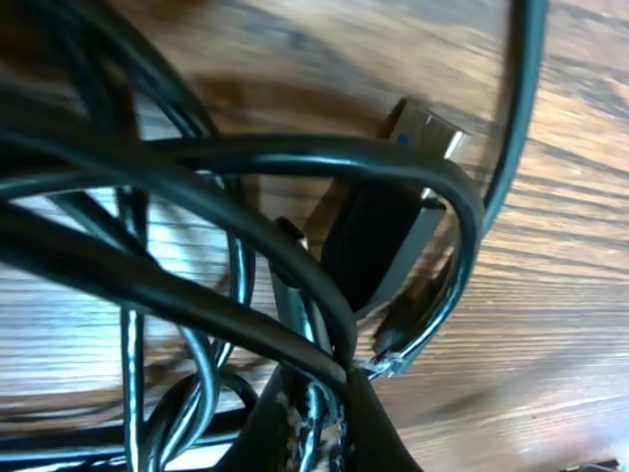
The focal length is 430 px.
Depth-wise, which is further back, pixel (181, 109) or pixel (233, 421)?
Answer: Pixel (233, 421).
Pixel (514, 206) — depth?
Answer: 9.8 cm.
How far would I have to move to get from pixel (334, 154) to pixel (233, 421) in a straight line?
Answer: 11.0 cm.
